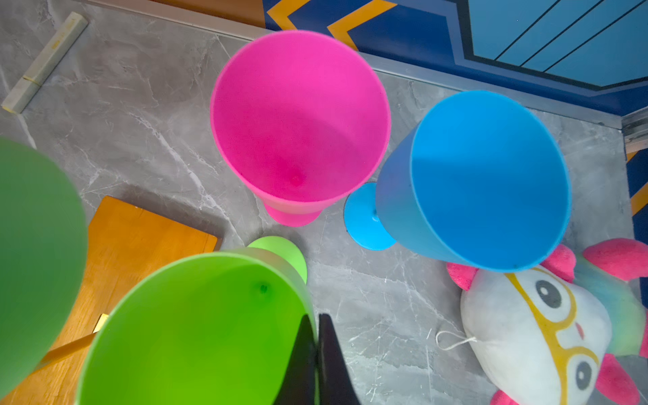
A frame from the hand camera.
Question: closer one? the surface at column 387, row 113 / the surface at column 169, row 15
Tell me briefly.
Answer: The surface at column 387, row 113, it seems.

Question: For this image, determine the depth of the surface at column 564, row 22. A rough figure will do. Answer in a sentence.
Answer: Its depth is about 257 mm.

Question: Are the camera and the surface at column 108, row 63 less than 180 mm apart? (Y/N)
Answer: N

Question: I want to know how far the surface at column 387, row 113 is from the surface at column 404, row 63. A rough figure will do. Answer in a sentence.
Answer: My estimate is 280 mm.

